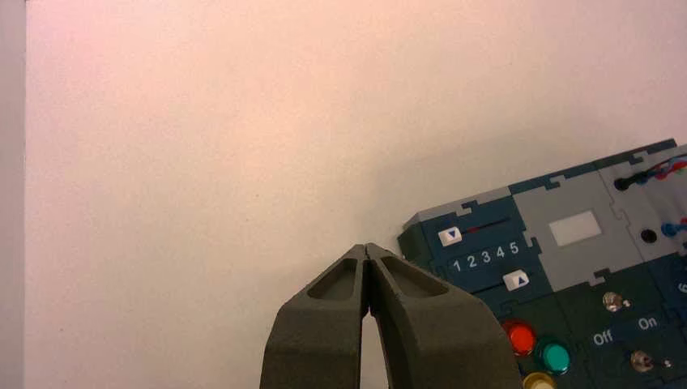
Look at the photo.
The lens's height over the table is 17 in.
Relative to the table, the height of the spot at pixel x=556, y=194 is 3 in.
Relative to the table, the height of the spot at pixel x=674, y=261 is 4 in.
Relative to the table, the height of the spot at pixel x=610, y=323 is 3 in.
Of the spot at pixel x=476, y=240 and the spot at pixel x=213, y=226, the spot at pixel x=476, y=240 is higher.
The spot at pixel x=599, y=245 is 3 in above the table.
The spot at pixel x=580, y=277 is 3 in above the table.
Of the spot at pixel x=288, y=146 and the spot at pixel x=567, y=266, the spot at pixel x=288, y=146 is lower.
